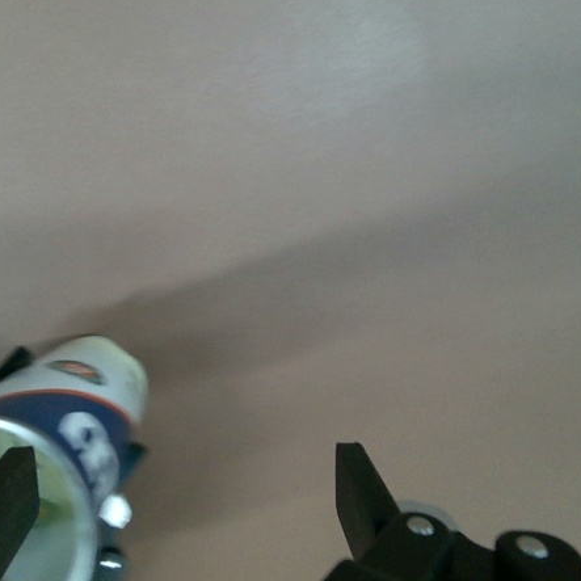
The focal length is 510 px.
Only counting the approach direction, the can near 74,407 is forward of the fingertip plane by 4.2 centimeters.
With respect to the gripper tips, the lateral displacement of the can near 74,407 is 4.8 centimeters to the left.
